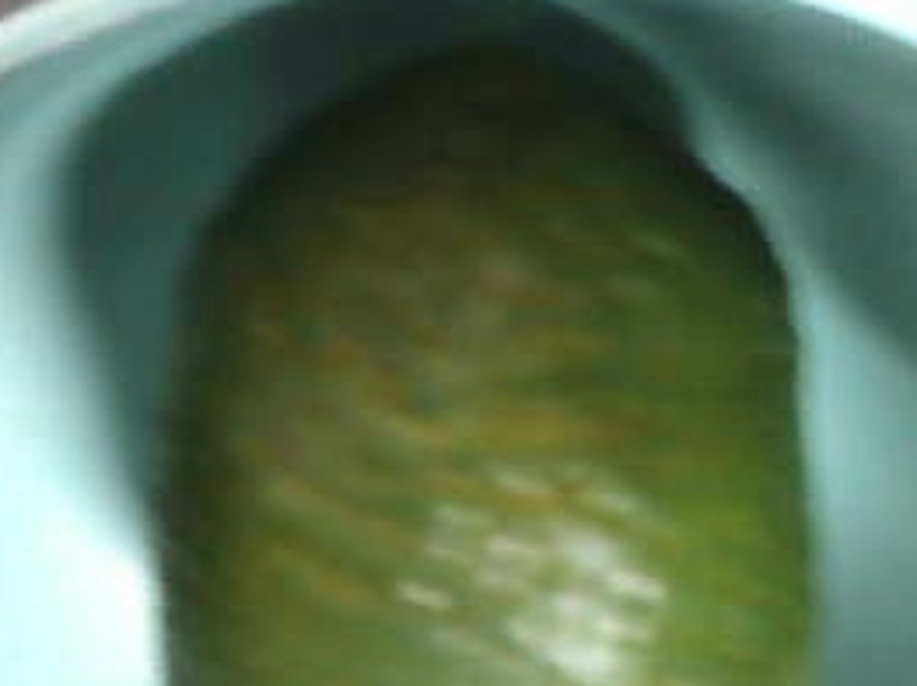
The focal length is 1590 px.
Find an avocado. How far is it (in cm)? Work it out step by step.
Location: (491, 505)
Endpoints: (166, 523), (806, 523)
Size in the image = 806 − 166 = 640 px
Physical size ≈ 4.9 cm
Depth = focal length × physical size / size in the image = 1590 × 4.9 / 640 = 12.2 cm
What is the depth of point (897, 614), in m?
0.143
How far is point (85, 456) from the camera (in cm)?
14.6
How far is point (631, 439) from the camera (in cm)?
11.2
